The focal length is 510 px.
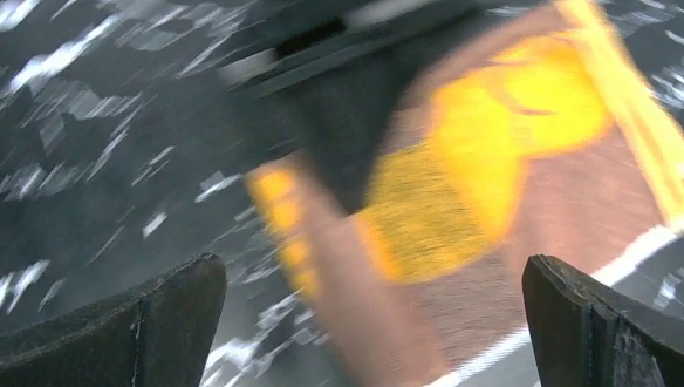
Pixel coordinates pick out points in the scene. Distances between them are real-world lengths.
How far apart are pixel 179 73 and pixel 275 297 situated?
0.411 feet

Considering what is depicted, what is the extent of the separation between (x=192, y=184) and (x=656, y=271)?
0.820ft

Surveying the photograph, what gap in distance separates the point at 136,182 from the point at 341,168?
0.342 ft

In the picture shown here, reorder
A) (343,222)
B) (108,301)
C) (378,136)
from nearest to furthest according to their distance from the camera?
(108,301)
(378,136)
(343,222)

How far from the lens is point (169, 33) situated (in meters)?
0.278

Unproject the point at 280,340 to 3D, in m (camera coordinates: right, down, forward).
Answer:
(-0.029, 0.071, 0.247)

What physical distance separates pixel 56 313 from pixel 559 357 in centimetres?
22.6

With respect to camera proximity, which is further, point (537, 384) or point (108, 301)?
point (537, 384)

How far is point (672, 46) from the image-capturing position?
28.9 cm

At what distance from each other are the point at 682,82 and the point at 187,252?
11.65 inches

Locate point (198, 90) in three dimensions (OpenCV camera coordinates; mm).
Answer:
(-72, -52, 272)

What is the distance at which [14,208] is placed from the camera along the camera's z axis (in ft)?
0.841

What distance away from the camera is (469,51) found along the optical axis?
27.1cm

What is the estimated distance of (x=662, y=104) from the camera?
0.921ft

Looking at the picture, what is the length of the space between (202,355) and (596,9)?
0.942 feet

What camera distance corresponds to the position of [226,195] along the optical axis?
261mm

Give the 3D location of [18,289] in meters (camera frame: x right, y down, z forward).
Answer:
(-0.147, 0.044, 0.249)

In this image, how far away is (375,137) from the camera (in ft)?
0.723

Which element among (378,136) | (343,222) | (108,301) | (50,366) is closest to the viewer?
(50,366)

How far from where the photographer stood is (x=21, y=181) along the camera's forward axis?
259 millimetres

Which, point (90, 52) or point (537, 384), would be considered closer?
point (537, 384)

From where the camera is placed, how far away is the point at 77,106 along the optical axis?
10.54 inches
